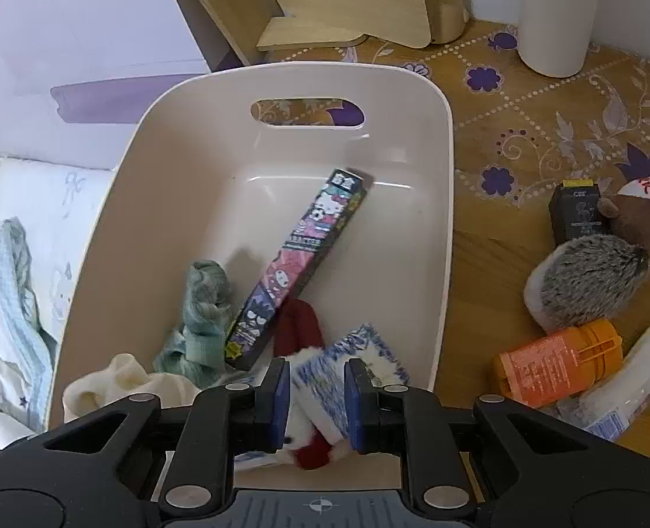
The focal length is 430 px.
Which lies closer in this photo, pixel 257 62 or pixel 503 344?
pixel 503 344

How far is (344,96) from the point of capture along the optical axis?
9.85 inches

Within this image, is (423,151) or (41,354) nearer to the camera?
(423,151)

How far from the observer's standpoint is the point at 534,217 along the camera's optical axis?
0.941ft

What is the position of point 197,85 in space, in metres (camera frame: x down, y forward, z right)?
(-0.118, 0.262, -0.084)

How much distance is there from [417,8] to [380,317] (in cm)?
23.9

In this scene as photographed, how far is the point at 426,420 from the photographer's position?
0.269ft

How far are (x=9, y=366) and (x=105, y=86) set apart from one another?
2.393 ft

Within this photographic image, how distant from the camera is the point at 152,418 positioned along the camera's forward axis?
8.3 centimetres

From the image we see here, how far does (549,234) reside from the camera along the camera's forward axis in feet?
0.918

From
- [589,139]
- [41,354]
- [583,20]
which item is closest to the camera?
[583,20]

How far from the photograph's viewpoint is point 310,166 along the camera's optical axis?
1.084ft

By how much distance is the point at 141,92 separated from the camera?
18.94 inches

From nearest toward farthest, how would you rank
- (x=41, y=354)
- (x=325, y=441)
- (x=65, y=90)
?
1. (x=325, y=441)
2. (x=65, y=90)
3. (x=41, y=354)

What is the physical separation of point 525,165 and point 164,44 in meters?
0.367

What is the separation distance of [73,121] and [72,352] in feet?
1.800

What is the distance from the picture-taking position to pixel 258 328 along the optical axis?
0.288 m

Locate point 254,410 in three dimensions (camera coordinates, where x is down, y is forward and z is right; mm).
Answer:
(34, 96, -16)

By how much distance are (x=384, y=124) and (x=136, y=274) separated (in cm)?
19.0

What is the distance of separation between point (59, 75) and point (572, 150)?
0.628 meters

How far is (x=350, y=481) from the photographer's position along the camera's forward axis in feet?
0.845

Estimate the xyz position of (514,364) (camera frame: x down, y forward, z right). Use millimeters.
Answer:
(54, 214, 102)

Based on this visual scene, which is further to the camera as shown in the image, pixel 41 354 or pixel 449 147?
pixel 41 354
